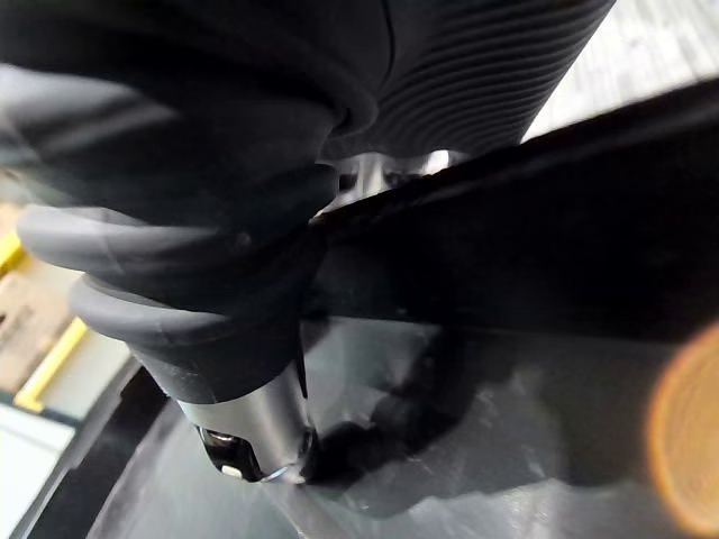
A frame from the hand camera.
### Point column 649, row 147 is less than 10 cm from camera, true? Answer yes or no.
Yes.

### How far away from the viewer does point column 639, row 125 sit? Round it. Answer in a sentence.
From the lens, point column 639, row 125 is about 7 cm away.

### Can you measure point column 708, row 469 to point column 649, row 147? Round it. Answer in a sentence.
The distance separating point column 708, row 469 and point column 649, row 147 is roughly 11 cm.

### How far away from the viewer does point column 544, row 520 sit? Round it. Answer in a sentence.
The camera sees point column 544, row 520 at a depth of 12 cm.

